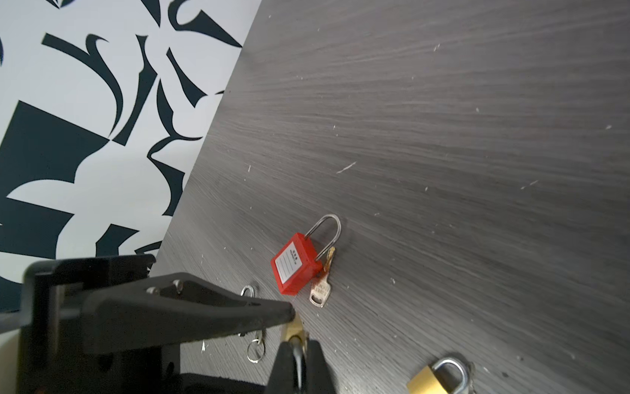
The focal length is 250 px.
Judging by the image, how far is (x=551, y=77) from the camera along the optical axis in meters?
0.174

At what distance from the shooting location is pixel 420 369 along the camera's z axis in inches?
6.46

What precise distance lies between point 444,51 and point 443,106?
0.170 ft

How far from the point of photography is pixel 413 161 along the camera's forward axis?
216 mm

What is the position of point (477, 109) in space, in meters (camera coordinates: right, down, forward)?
(0.119, -0.060, 0.197)

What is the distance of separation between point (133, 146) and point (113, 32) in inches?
8.03

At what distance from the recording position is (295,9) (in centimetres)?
46.0

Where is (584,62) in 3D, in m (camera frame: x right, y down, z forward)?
(0.160, -0.075, 0.166)

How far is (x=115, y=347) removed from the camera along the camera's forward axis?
8.7 cm

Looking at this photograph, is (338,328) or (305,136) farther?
(305,136)

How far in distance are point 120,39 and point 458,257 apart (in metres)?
0.664

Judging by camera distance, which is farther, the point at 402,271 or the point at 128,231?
the point at 128,231

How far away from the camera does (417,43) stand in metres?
0.254

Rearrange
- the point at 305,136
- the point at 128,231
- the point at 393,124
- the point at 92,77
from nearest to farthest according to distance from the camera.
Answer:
the point at 393,124, the point at 305,136, the point at 92,77, the point at 128,231

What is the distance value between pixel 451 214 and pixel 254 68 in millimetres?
457

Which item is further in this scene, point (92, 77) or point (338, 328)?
point (92, 77)

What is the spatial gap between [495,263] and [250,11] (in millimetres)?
720

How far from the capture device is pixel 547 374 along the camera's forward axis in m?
0.130

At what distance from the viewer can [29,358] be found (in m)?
0.085

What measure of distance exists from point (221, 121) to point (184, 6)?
250 millimetres

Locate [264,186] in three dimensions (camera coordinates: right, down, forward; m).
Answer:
(-0.071, -0.013, 0.349)

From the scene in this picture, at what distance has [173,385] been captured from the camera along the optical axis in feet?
0.414

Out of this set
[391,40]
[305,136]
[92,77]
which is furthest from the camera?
[92,77]
